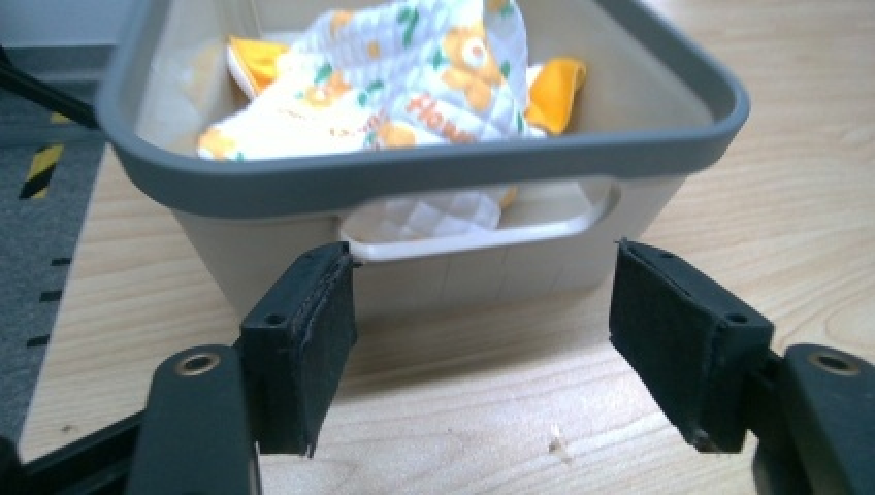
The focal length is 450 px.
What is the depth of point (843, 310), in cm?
21.0
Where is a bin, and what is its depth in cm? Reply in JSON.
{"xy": [661, 112], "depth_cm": 18.0}
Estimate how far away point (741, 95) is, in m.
0.144
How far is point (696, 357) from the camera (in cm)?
7.4
